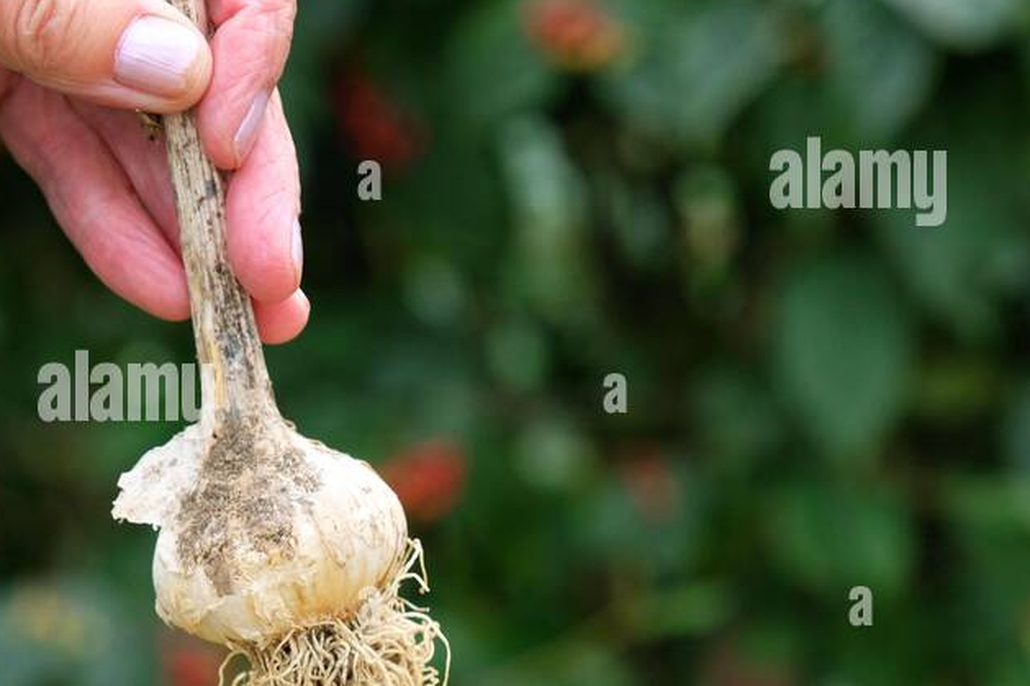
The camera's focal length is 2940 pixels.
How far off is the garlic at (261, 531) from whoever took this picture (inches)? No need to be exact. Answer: Around 22 in.
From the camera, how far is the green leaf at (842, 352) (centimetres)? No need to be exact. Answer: Around 78 cm.
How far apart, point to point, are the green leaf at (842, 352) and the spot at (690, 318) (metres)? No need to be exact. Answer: Around 0.09 m.
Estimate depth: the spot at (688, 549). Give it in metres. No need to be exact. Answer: Around 0.84 m.
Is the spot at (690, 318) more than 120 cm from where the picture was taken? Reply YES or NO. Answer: NO.
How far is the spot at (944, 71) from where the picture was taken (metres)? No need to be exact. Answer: Around 0.75 m.
